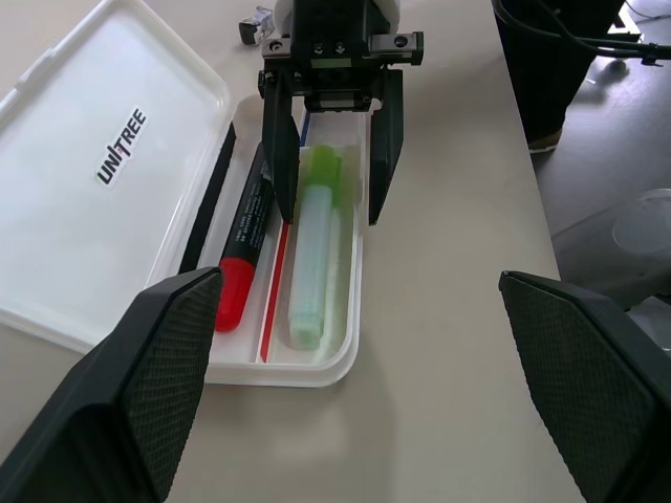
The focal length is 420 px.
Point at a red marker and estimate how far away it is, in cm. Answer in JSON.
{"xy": [243, 253], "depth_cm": 19.5}
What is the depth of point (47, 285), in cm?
15.6
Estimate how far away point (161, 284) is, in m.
0.086
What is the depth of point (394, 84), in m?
0.192
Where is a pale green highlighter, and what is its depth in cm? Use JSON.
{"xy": [312, 253], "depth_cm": 20.0}
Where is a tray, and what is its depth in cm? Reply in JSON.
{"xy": [338, 368], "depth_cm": 16.3}
